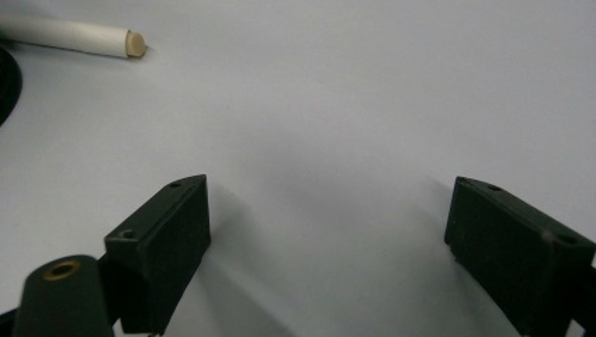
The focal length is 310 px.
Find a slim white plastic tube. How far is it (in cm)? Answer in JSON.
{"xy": [93, 38], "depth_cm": 13.6}
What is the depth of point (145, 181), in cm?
11.1
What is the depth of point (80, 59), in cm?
14.3
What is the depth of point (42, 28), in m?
0.14
